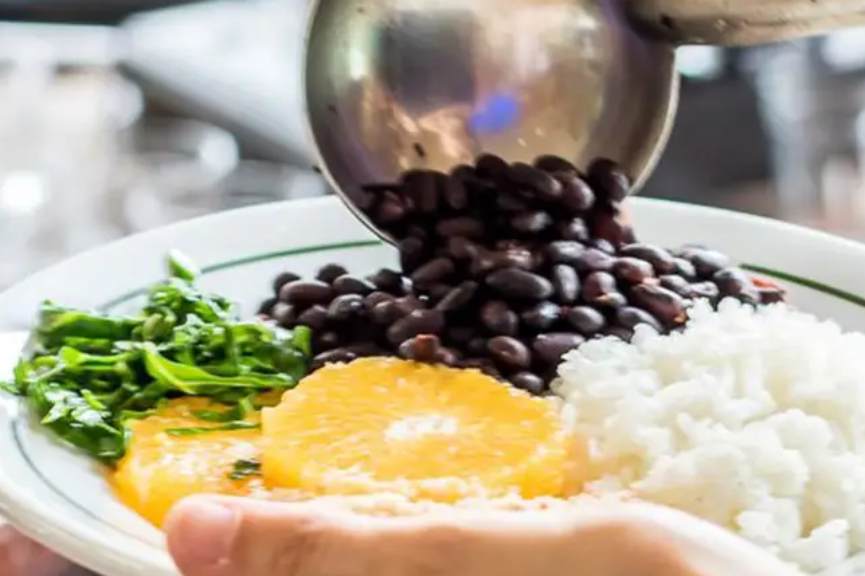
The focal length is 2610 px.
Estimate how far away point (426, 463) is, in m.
0.56
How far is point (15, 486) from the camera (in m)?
0.54
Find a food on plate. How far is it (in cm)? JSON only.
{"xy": [509, 379], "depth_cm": 59.8}
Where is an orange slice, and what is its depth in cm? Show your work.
Position in the image: (414, 435)
Edge pixels: (263, 427), (568, 443)
Size in pixels = √((568 - 263)² + (443 - 427)²) = 305 px
Actual size ≈ 6.6 cm
Depth = focal length × actual size / size in pixels = 2610 × 6.6 / 305 = 56.5 cm
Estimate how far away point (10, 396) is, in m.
0.58
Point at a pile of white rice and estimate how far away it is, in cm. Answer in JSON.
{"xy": [772, 427], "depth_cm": 55.5}
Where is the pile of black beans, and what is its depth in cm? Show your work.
Position in the image: (505, 271)
Edge pixels: (262, 304), (774, 288)
Size in pixels = √((774 - 262)² + (304 - 288)²) = 512 px
Actual size ≈ 12.2 cm
Depth = focal length × actual size / size in pixels = 2610 × 12.2 / 512 = 62.2 cm
